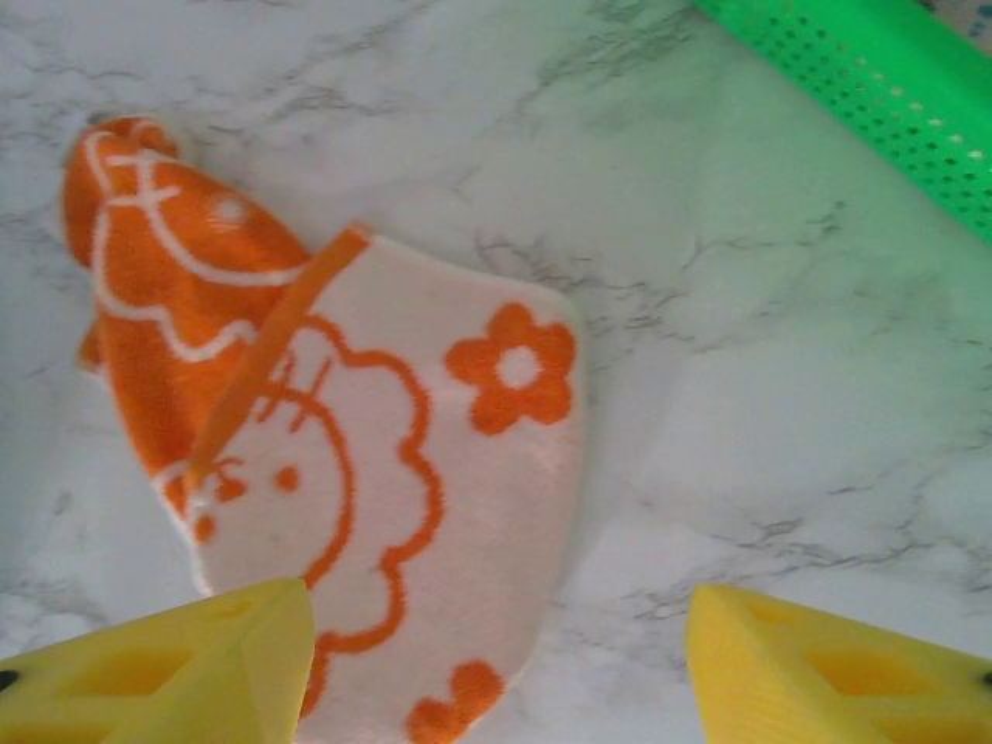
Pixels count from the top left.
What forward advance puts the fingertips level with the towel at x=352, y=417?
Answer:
14.3 cm
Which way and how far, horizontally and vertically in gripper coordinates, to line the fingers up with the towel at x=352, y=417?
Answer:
5.9 cm to the left, then 4.4 cm down
